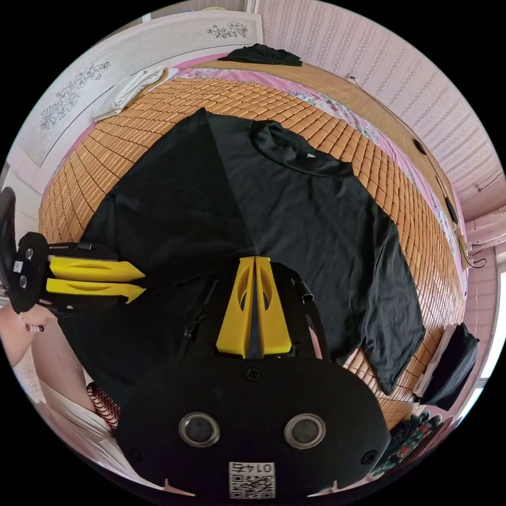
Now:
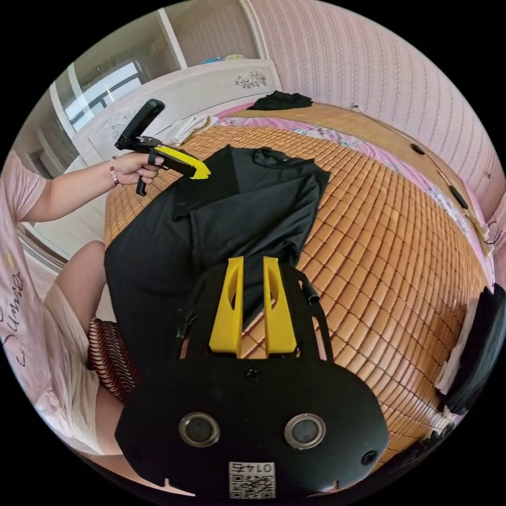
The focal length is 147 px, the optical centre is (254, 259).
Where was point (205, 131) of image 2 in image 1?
[159, 87]
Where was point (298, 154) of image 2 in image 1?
[320, 143]
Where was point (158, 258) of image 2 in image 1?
[144, 367]
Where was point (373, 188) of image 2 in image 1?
[404, 219]
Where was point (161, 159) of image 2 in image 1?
moved
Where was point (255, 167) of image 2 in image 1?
[262, 163]
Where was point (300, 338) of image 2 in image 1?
on the gripper
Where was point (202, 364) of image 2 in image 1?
on the gripper
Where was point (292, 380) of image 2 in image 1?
on the gripper
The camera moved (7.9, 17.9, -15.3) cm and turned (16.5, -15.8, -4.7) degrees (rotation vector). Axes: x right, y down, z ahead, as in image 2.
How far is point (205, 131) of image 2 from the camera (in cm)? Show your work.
Match in image 1: (159, 87)
Lens distortion: too large to triangulate
Depth by eye ≈ 68.4 cm
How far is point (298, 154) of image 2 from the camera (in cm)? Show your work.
Match in image 1: (320, 143)
Lens distortion: too large to triangulate
Depth by eye ≈ 39.3 cm
